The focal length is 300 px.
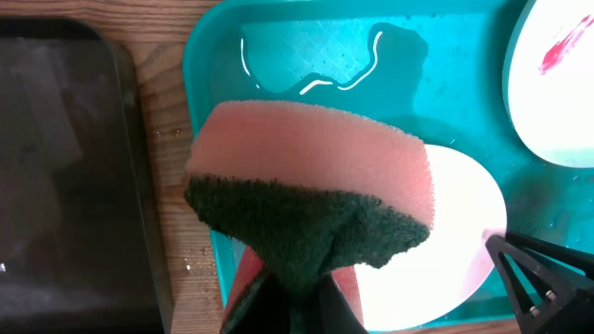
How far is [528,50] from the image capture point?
0.219 meters

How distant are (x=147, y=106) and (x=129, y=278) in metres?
0.157

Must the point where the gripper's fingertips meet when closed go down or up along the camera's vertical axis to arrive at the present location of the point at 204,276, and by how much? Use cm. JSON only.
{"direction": "down", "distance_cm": 6.7}

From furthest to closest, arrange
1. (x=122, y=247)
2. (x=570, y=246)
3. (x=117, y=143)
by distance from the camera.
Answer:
(x=570, y=246) > (x=122, y=247) > (x=117, y=143)

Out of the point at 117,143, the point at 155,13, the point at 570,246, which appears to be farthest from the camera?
the point at 570,246

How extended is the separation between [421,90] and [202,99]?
0.169m

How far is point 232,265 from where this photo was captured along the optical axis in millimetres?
275

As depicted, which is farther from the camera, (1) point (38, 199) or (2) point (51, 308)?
(2) point (51, 308)

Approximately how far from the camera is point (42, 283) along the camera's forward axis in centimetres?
26.2

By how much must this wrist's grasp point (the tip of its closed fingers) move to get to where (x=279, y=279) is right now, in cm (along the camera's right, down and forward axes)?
(-0.3, -0.6, -2.1)

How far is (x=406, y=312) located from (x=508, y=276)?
0.097 m

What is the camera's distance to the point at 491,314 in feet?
1.007

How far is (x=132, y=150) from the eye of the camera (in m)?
0.197

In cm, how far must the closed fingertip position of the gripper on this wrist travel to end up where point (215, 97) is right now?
16.8

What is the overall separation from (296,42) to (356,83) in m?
0.055

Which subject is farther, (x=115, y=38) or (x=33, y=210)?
(x=33, y=210)

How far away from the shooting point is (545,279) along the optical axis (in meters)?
0.217

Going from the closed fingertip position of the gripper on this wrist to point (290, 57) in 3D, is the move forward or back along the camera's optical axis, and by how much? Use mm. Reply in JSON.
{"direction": "forward", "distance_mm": 127}

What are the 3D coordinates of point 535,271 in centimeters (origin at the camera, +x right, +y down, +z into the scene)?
(18.0, 7.9, 22.6)

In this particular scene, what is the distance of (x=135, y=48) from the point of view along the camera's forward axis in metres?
0.213

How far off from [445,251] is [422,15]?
20.6cm

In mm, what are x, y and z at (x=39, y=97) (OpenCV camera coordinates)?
(-186, -50, 215)

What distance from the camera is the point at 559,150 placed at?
0.254 meters

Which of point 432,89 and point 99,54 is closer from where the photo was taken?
point 99,54

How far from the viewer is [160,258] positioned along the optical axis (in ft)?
0.820

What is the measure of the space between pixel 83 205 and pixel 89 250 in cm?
4.3

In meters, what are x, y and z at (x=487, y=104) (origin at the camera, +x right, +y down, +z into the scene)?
(0.156, -0.052, 0.246)
